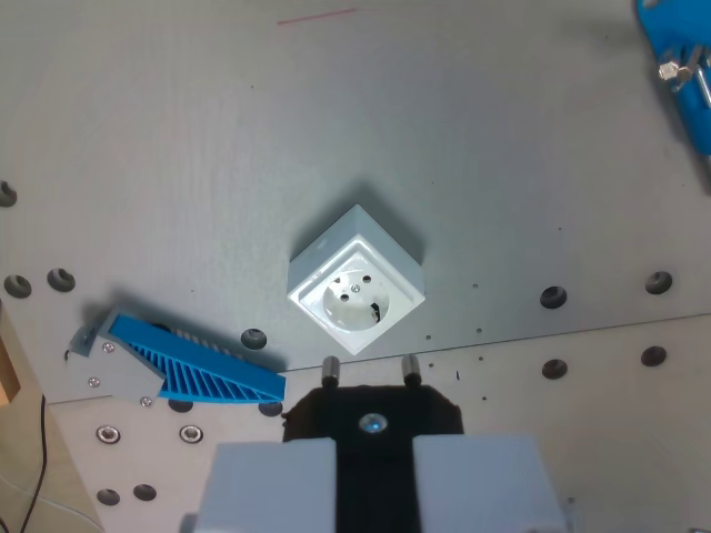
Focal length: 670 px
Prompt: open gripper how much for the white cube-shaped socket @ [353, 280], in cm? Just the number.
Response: 7.3

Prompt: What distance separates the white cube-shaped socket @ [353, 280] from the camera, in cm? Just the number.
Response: 41.4

